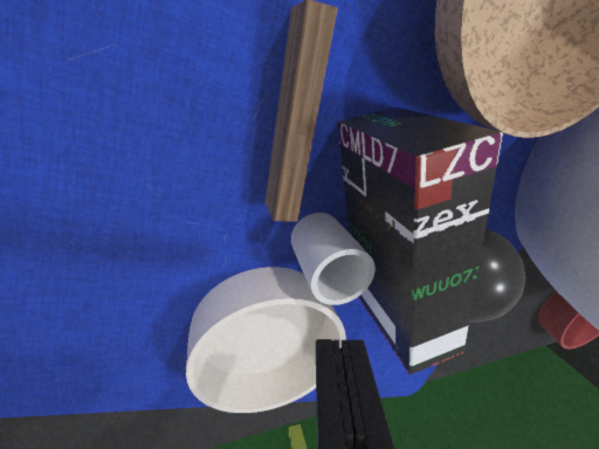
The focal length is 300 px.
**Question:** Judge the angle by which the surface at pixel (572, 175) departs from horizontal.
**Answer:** Around 74 degrees.

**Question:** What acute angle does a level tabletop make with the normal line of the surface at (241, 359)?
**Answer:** Around 90 degrees.

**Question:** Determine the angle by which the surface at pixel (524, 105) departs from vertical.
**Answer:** Around 35 degrees.

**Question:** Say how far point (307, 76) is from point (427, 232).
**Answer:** Around 71mm.

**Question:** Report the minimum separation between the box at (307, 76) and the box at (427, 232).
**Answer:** Around 18mm.

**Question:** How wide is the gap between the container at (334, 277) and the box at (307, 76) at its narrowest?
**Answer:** Around 13mm.

